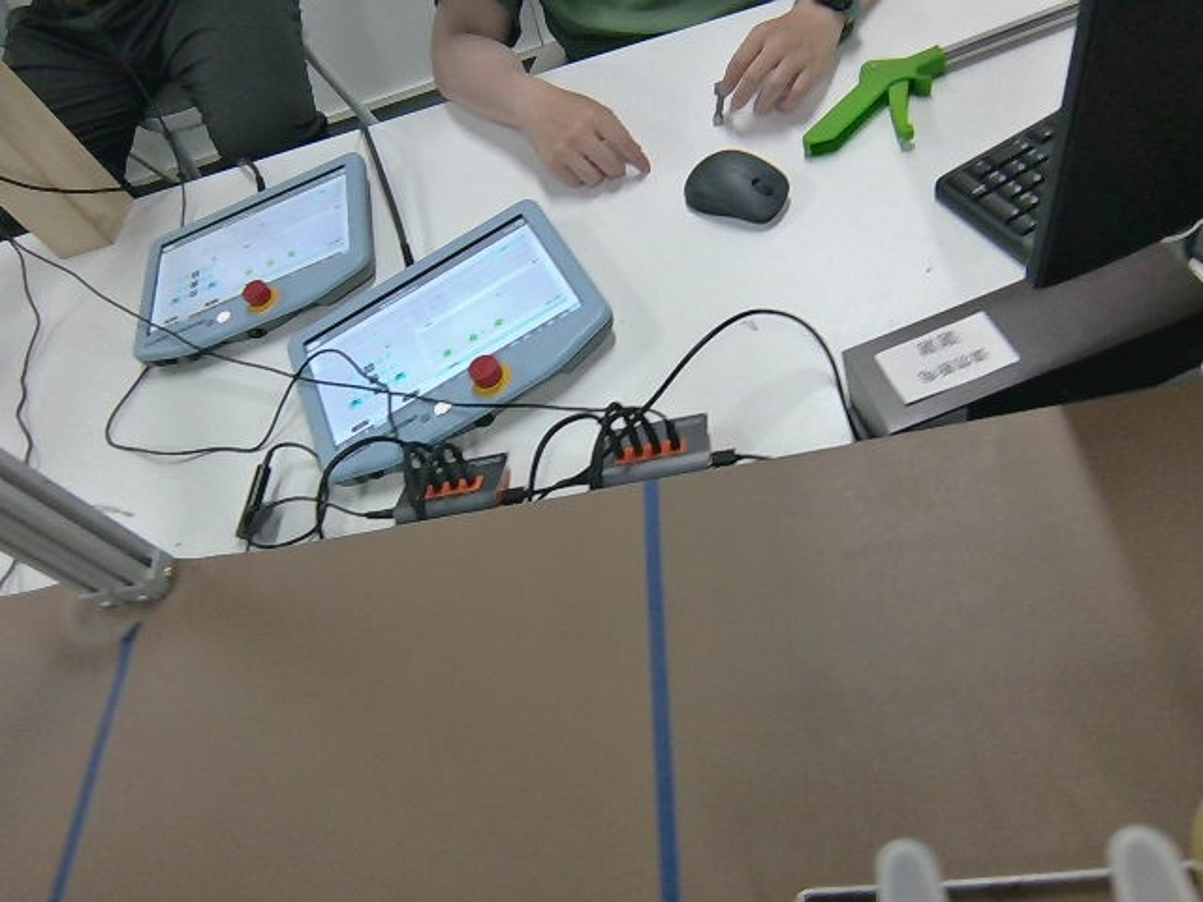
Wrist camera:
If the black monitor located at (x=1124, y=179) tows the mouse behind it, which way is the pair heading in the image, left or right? right
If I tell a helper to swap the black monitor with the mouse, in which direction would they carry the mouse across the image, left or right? right
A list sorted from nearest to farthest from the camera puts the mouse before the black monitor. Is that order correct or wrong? wrong
